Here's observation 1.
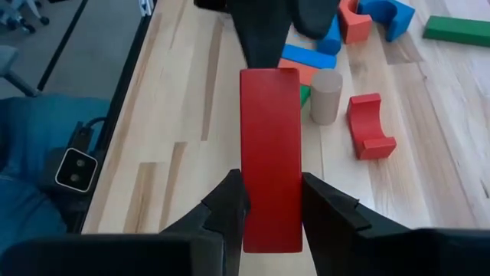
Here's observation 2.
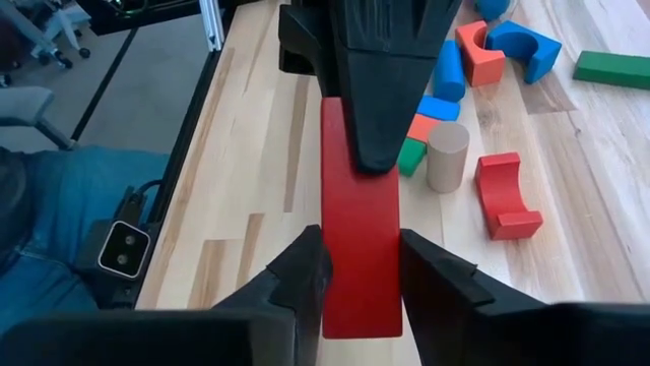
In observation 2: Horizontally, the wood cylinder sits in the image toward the right.
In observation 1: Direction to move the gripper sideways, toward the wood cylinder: right.
